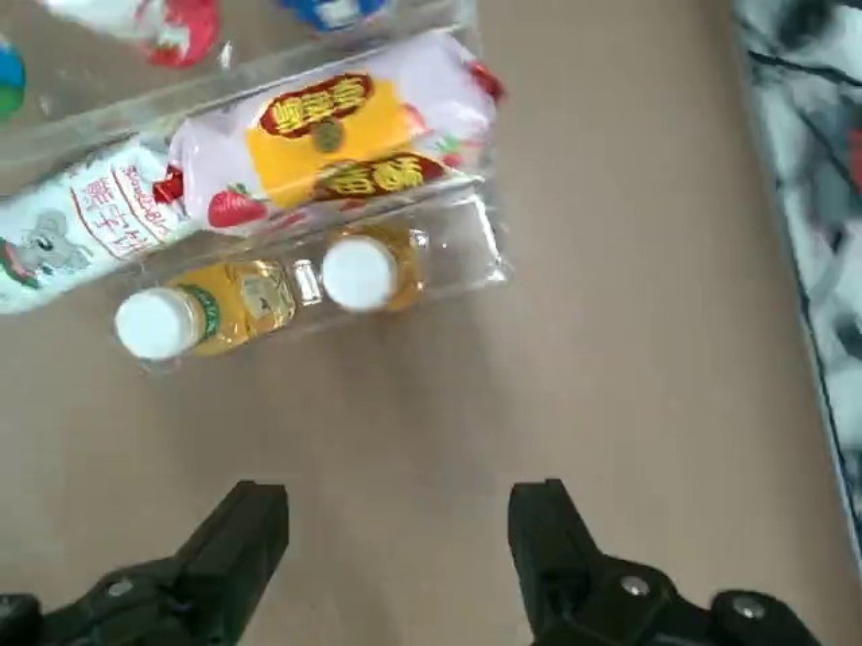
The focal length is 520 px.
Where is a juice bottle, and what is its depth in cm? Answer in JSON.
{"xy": [213, 308], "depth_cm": 32.8}
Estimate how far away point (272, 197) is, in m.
0.267
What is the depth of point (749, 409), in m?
0.451
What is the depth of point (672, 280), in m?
0.437
